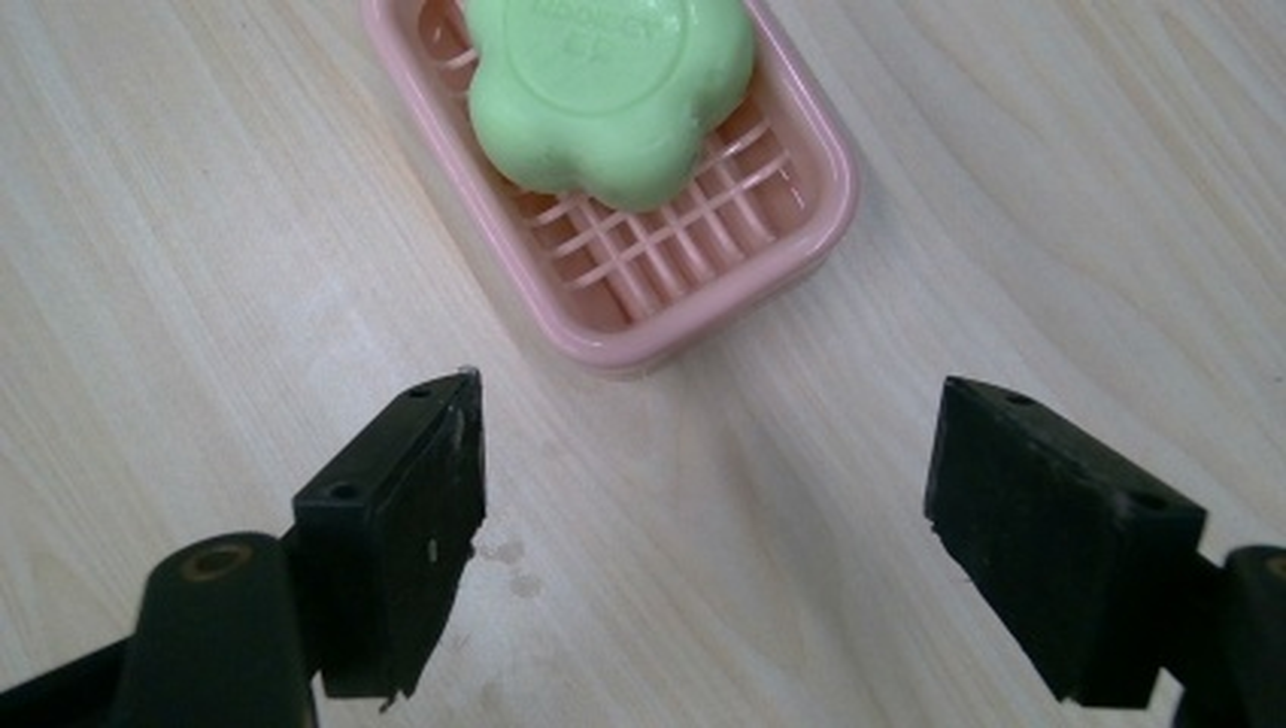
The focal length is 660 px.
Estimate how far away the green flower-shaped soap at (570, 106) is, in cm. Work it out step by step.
Actual size ≈ 6.0 cm
Opposite edges: (468, 106), (738, 106)
Apparent size = 738 - 468 = 270 px
Depth = focal length × actual size / apparent size = 660 × 6.0 / 270 = 14.7 cm
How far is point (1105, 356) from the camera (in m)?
0.178
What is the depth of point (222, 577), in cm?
6.1
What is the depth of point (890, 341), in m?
0.182
